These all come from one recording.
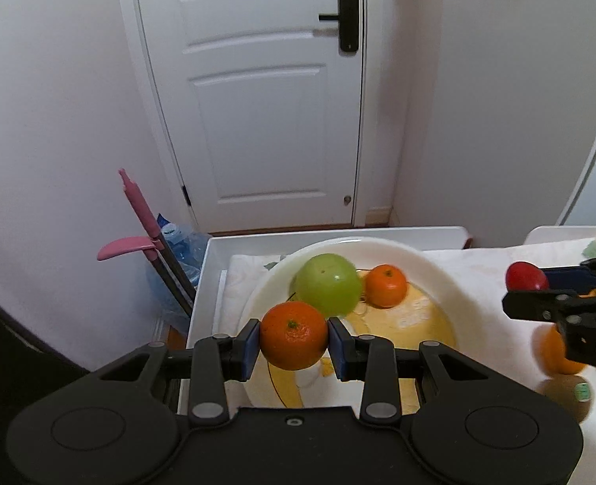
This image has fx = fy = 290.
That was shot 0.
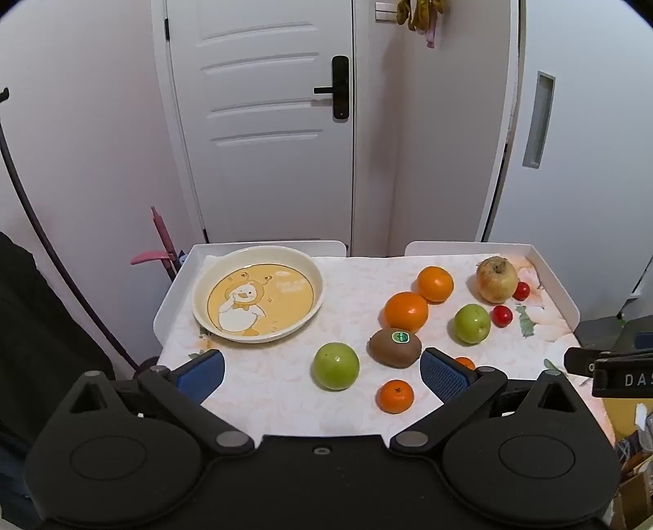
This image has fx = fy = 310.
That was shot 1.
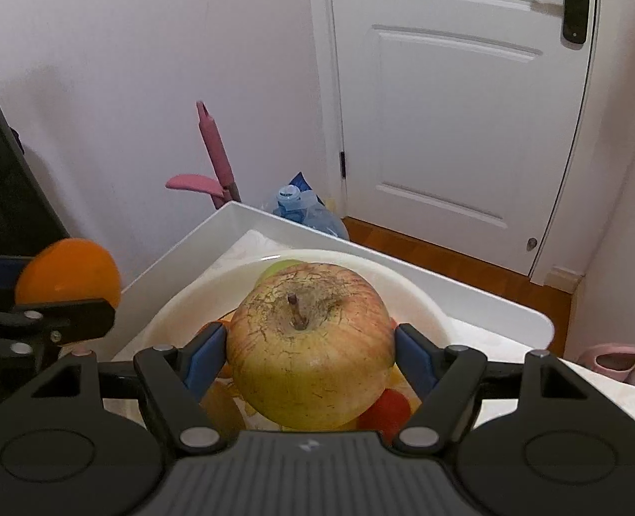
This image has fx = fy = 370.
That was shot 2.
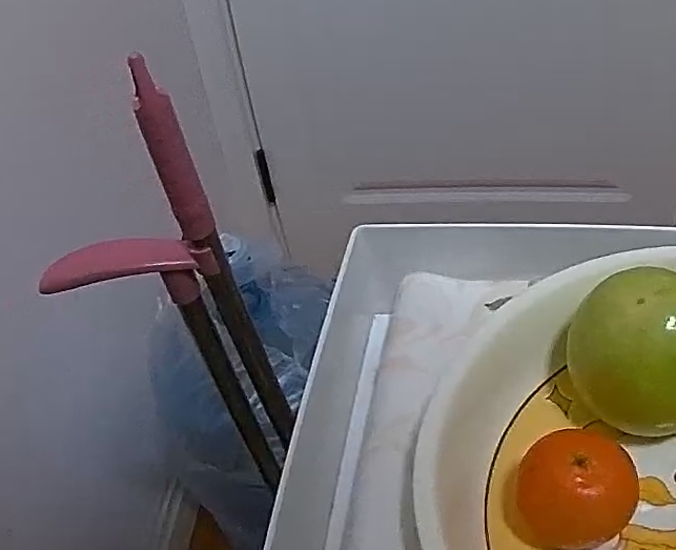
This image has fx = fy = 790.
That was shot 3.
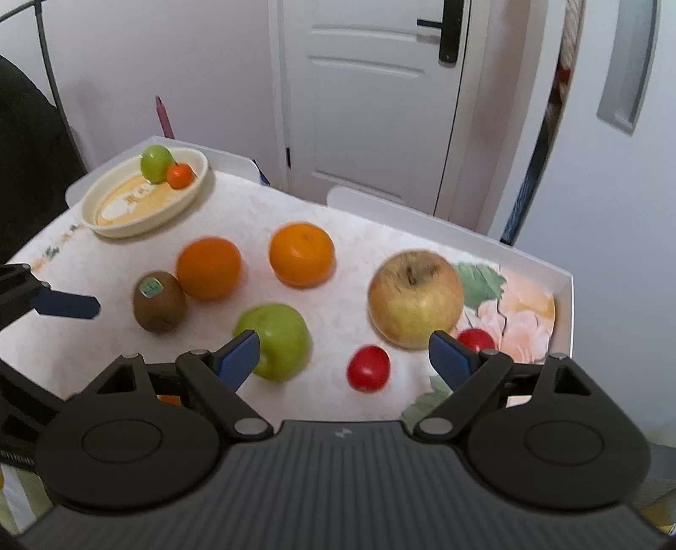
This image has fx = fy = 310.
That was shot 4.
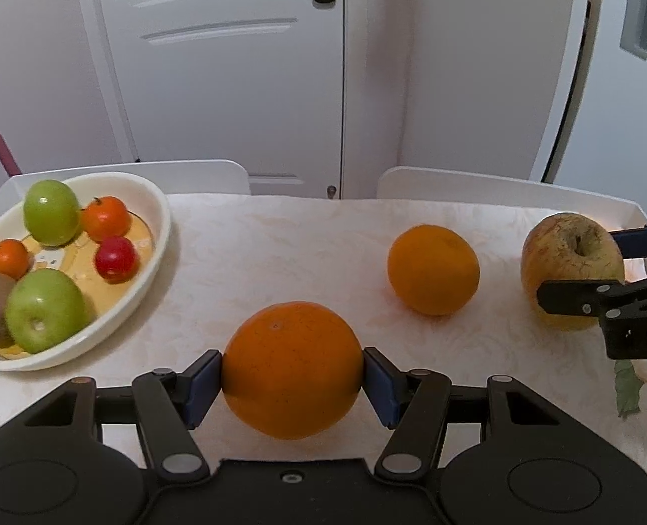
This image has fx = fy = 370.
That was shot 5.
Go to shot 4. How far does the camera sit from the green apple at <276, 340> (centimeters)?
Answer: 19.4 centimetres
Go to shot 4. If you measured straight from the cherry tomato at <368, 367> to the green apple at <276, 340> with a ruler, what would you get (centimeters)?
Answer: 6.4 centimetres
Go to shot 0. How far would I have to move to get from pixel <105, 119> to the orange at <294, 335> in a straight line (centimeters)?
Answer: 92.6 centimetres
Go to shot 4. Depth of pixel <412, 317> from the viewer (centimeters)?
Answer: 20.2 centimetres
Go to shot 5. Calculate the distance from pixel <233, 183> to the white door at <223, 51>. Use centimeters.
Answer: 91.8 centimetres
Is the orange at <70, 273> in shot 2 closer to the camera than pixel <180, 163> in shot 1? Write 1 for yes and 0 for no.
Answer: 1
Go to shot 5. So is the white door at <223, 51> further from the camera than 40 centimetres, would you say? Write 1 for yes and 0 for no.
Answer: 1
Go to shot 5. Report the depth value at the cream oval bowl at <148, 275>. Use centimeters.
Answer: 20.4 centimetres
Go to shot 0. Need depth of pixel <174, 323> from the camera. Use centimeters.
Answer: 84.3 centimetres
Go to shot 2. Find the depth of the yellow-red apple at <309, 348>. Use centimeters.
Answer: 11.6 centimetres
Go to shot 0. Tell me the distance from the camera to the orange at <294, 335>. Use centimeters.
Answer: 12.9 centimetres
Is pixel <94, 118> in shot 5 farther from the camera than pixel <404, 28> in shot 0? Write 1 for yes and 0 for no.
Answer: 1
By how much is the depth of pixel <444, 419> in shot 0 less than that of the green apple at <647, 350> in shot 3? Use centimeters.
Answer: 17.1 centimetres
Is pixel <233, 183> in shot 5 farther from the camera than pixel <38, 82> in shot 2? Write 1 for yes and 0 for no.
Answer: 0
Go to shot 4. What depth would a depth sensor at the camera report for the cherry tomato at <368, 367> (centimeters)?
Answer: 20.5 centimetres
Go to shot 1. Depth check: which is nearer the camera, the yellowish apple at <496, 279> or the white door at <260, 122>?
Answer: The yellowish apple
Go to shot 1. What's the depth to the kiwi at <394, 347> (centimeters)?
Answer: 35.3 centimetres
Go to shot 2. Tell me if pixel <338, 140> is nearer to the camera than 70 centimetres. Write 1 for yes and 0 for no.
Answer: 0
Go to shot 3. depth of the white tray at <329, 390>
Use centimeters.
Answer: 25.8 centimetres
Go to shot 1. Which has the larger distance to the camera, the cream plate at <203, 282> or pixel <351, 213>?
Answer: Pixel <351, 213>
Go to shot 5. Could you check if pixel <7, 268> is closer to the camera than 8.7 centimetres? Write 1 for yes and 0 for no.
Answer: 0
